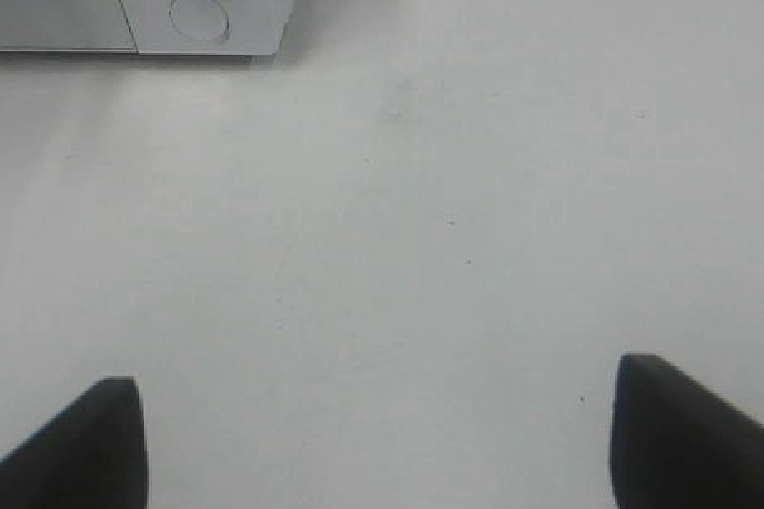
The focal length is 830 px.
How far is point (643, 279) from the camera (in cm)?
42.7
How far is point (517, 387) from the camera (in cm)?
39.2
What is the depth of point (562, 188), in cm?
46.8
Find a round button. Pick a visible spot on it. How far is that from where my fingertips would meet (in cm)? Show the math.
Where the fingertips would meet: pixel (365, 423), depth ≈ 12.0 cm
Round button: pixel (201, 19), depth ≈ 51.1 cm
Forward = object depth − fingertip depth = 51.1 − 12.0 = 39.1 cm
Right of the fingertips ≈ -10.1 cm
Down from the fingertips ≈ -14.8 cm
Distance = √(forward² + right² + down²) = √(39.1² + (-10.1)² + (-14.8)²) = 43.0 cm
